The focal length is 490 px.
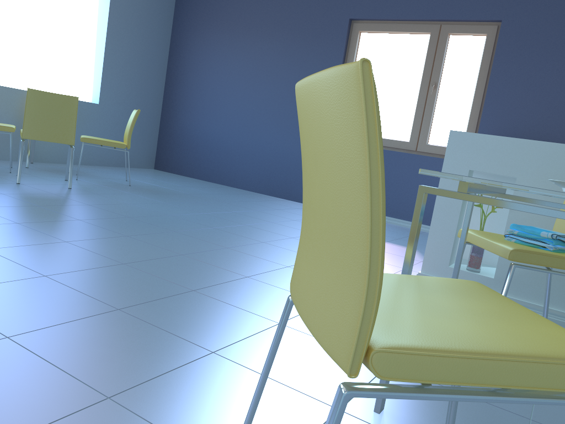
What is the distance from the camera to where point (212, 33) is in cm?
596

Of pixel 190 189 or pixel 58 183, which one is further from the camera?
pixel 190 189

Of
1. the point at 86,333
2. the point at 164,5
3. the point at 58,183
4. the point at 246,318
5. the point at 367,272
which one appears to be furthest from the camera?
the point at 164,5

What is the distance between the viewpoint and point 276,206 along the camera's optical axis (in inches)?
187

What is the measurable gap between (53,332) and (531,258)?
1.49 metres

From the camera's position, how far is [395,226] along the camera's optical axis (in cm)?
476

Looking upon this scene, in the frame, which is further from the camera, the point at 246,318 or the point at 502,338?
the point at 246,318

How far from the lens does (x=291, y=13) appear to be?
17.7 ft

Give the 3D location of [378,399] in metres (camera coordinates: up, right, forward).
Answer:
(-0.45, 0.23, 1.17)

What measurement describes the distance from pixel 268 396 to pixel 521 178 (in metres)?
1.70

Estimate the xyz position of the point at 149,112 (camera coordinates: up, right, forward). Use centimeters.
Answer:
(128, -170, 627)

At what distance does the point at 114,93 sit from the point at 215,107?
3.89ft

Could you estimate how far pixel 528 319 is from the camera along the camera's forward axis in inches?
31.4

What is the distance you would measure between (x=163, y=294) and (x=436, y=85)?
3.77m

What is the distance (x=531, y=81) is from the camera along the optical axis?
4194mm

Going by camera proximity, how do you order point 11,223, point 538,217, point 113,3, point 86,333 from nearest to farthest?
1. point 86,333
2. point 538,217
3. point 11,223
4. point 113,3

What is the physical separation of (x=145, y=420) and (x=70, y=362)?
296 mm

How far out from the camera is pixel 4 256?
74.3 inches

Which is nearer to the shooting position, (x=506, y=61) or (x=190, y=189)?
(x=506, y=61)

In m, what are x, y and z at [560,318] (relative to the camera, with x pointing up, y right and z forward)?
(-0.48, 1.25, 2.20)

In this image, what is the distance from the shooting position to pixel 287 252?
2796 mm

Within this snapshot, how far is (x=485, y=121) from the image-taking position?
4.40m

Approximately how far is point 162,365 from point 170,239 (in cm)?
144
